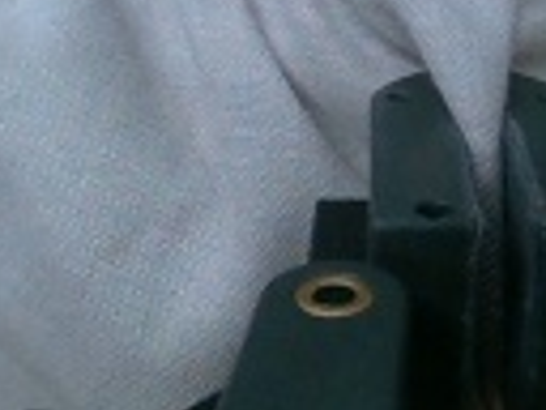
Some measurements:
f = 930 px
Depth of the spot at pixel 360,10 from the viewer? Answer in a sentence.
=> The camera sees the spot at pixel 360,10 at a depth of 10.5 cm.
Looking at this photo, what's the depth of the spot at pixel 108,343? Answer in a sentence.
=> From the lens, the spot at pixel 108,343 is about 10.0 cm away.
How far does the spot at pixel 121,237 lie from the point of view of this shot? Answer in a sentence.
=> In camera coordinates, the spot at pixel 121,237 has a depth of 10.3 cm.
